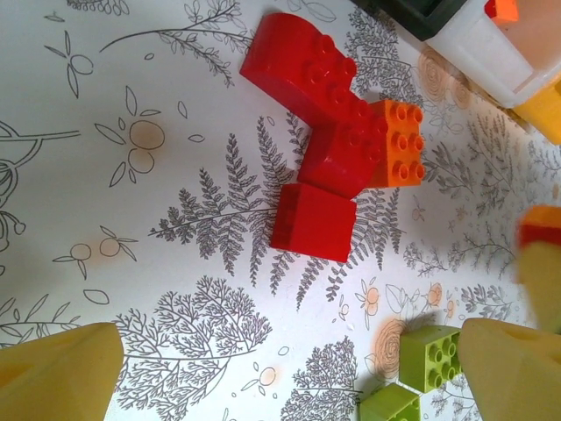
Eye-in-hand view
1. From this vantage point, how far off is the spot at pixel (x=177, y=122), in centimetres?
13.5 centimetres
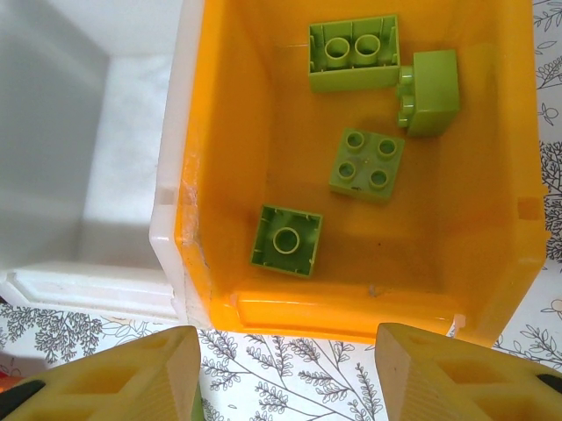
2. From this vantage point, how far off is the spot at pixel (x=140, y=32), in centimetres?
21.1 centimetres
